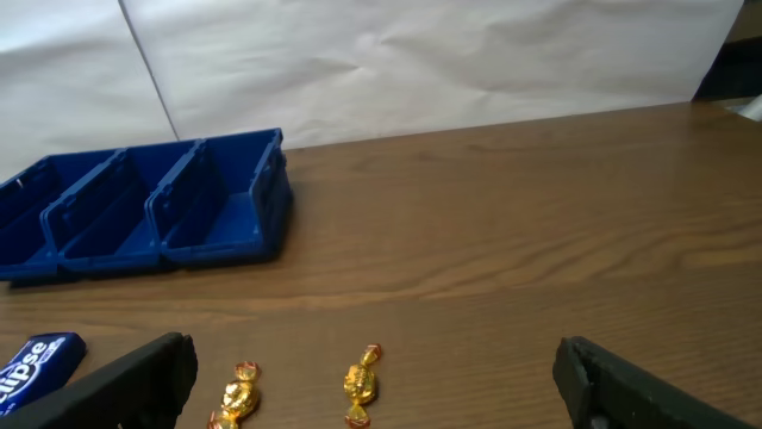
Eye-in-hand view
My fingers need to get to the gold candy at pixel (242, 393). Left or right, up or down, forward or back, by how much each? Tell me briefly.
Head 94 mm to the left, 153 mm down and 98 mm forward.
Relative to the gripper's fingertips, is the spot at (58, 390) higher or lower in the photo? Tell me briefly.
In the photo, the spot at (58, 390) appears lower than the gripper's fingertips.
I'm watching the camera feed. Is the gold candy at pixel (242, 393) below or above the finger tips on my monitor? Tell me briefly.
The gold candy at pixel (242, 393) appears below the finger tips in the image.
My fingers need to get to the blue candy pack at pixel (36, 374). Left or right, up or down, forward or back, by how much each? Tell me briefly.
Head 243 mm to the left, 152 mm down and 110 mm forward.
